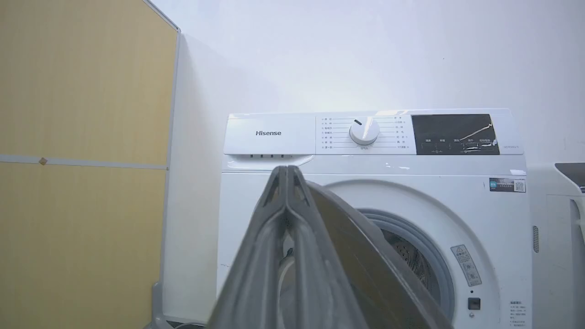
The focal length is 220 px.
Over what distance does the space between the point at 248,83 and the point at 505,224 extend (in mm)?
964

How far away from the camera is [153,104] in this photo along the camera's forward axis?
0.961m

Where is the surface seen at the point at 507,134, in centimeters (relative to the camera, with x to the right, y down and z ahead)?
(41.6, -4.9, 40.4)

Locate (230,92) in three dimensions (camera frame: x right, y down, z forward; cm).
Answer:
(-27.4, -30.4, 101.4)

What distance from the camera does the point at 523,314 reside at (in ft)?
1.202

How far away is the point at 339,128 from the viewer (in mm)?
469

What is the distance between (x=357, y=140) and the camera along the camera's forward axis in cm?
44.6

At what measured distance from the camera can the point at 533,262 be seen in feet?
1.235

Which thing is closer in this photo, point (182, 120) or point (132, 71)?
point (132, 71)

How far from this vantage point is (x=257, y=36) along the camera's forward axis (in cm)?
99.9

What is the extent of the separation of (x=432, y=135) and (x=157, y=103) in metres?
1.050

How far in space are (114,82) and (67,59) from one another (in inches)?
6.31

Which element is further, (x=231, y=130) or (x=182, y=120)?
(x=182, y=120)

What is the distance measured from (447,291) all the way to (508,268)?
0.114m

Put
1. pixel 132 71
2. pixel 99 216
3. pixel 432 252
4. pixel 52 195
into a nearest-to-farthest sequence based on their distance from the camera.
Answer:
pixel 432 252
pixel 52 195
pixel 99 216
pixel 132 71

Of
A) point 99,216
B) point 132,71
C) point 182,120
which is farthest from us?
point 182,120

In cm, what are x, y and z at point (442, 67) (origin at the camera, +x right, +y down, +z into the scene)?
(62.0, -37.6, 87.9)

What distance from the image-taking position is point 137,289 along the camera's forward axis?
896 mm

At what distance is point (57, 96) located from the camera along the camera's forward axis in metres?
0.608

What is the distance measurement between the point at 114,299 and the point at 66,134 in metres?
0.619

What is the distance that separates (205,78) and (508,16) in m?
1.324

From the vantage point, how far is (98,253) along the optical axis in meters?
0.739
